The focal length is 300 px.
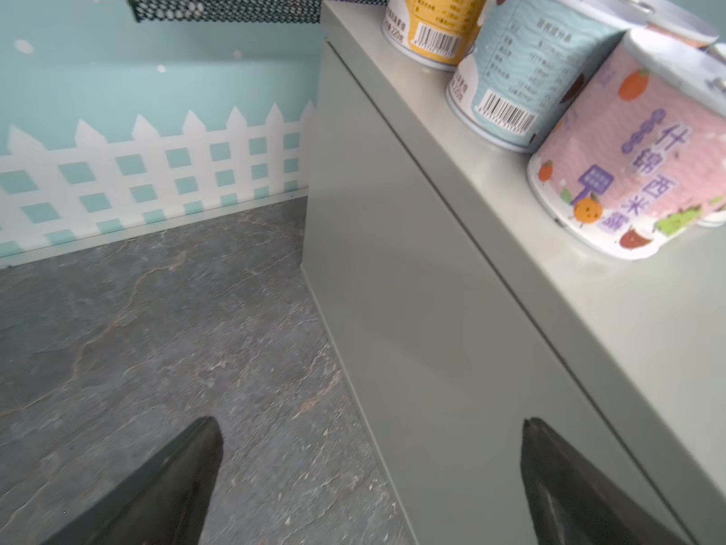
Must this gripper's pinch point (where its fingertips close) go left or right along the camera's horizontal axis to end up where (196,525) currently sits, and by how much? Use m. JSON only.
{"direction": "left", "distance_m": 0.048}

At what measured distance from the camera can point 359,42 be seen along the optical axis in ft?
0.654

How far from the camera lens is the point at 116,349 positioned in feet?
1.288

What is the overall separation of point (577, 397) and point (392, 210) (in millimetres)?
145

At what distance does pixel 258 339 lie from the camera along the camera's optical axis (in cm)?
43.7

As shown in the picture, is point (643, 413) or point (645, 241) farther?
point (645, 241)

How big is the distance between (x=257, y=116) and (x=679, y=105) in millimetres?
497

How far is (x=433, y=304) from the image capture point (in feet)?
0.665

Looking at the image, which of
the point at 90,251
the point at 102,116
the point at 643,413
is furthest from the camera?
the point at 90,251

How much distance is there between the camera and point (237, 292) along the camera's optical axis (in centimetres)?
46.6

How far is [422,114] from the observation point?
0.556ft

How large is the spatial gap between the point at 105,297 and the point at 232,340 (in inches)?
7.09

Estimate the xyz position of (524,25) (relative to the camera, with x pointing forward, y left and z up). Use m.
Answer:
(0.132, -0.072, 0.104)

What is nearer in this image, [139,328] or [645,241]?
[645,241]

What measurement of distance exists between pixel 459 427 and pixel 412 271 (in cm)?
10.6

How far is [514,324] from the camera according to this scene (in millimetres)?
146

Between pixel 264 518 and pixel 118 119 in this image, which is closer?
pixel 264 518

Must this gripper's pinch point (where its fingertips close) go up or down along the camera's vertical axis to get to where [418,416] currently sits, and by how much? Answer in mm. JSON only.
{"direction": "down", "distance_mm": 66}

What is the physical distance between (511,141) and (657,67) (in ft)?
0.218

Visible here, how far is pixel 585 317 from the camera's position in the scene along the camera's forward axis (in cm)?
11.7

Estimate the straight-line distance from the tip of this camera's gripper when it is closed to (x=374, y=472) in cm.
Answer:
34.4

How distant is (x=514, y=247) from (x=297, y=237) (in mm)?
451

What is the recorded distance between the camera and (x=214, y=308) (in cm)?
44.6

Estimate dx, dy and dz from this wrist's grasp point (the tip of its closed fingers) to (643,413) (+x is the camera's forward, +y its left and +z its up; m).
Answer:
(0.011, -0.097, 0.002)

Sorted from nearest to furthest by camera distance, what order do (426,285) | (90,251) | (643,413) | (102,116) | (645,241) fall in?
(643,413), (645,241), (426,285), (102,116), (90,251)

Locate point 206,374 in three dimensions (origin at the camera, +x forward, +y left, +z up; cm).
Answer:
(40.0, 20.2, -12.1)

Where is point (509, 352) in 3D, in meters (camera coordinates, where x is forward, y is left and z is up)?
(0.154, -0.074, -0.038)
